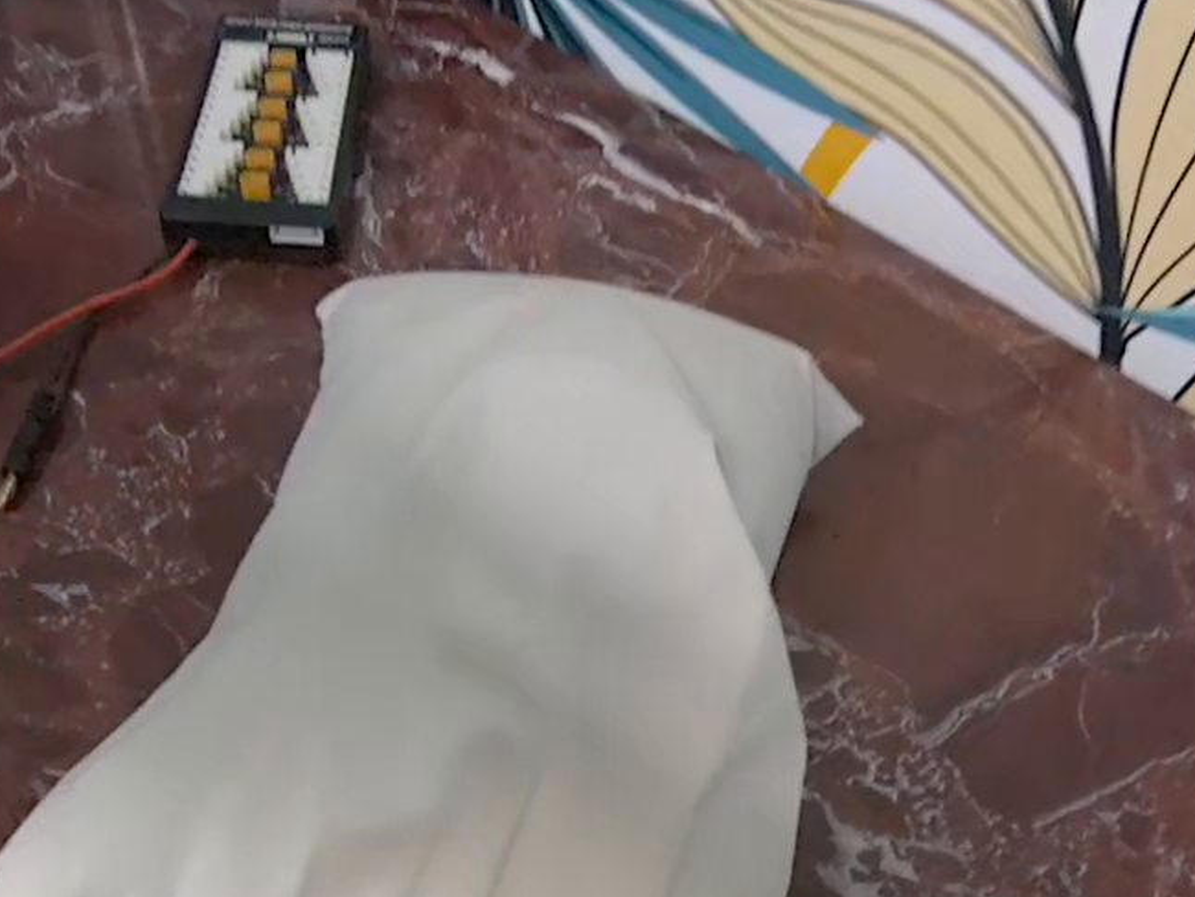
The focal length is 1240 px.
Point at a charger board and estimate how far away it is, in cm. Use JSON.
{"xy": [274, 138], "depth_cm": 51.5}
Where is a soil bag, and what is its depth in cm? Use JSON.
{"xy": [497, 662], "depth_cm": 29.6}
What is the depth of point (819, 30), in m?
0.528
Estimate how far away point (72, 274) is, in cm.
48.0
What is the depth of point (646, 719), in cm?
30.3
